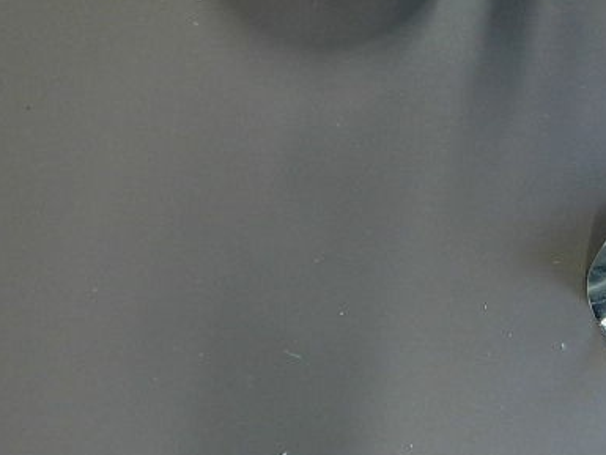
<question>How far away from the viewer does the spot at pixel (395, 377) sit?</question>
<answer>375 millimetres.</answer>
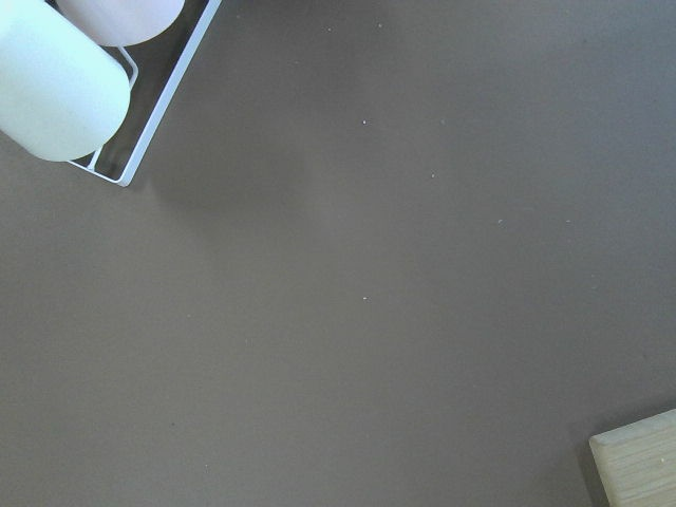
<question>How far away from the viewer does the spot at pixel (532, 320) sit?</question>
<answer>367 millimetres.</answer>
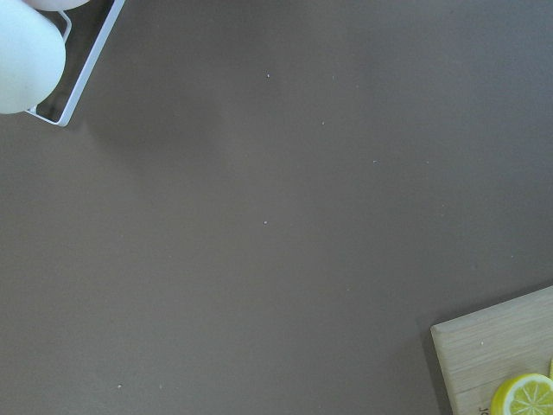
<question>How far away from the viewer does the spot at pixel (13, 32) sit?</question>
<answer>240 millimetres.</answer>
